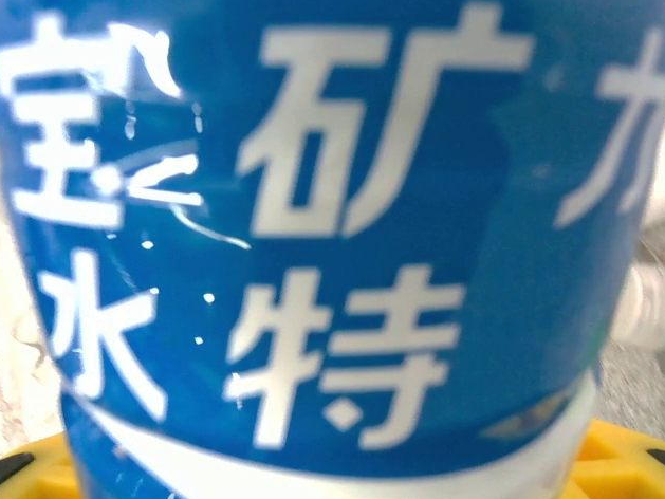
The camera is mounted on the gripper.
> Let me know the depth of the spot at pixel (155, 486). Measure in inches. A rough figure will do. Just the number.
2
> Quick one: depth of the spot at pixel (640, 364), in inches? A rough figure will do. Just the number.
9
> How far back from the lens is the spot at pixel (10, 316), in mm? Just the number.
290
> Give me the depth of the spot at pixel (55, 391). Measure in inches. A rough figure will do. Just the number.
10
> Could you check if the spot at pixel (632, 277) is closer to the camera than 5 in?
no
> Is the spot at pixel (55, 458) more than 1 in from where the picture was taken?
yes
